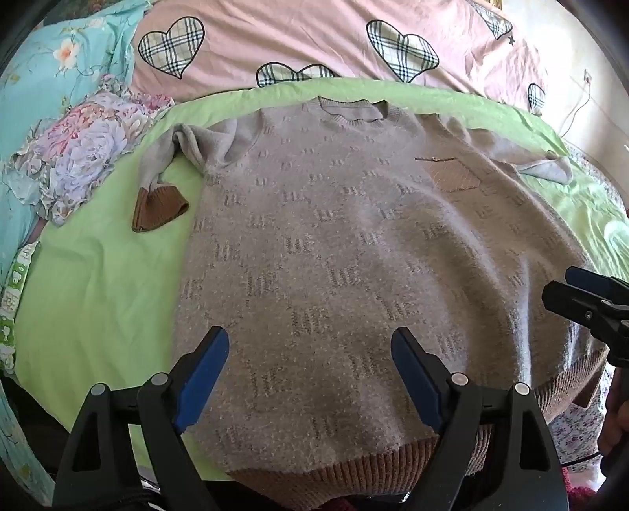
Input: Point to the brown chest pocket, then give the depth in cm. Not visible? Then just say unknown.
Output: (451,173), 29 cm
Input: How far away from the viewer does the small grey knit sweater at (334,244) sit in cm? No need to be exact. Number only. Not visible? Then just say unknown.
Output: 21
